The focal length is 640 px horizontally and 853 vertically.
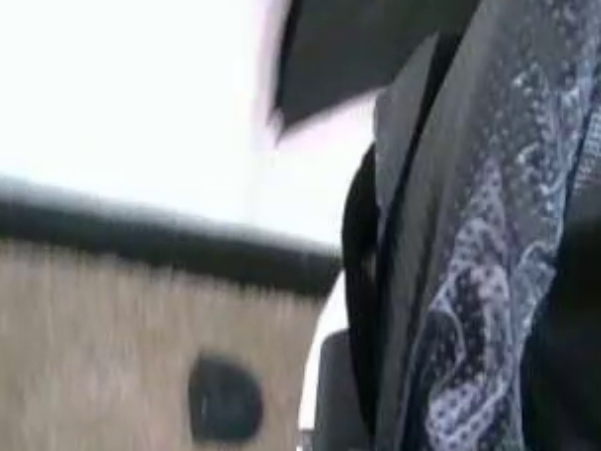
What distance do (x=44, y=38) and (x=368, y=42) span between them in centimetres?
19.1

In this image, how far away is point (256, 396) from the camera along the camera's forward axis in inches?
20.89

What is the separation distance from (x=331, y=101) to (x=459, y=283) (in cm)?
28.5

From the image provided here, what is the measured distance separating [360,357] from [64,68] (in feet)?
1.10

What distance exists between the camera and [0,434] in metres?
0.46

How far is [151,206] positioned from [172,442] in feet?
0.45

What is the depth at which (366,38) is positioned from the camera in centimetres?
34.7

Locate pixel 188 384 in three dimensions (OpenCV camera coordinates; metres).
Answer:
(-0.089, 0.097, 0.519)

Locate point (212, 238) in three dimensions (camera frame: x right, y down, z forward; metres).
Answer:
(-0.069, 0.009, 0.523)

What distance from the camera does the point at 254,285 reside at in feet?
1.84

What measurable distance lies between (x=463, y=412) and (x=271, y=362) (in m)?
0.47

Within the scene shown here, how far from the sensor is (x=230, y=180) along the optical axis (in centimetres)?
48.2

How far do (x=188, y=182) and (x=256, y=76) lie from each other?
0.299ft

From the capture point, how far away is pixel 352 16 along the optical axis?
0.33m

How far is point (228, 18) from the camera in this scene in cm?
39.3

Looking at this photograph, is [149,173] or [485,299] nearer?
[485,299]

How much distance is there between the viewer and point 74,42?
0.40m

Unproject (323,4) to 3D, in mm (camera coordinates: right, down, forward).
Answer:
(12, -79, 316)

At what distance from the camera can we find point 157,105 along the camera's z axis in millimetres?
430
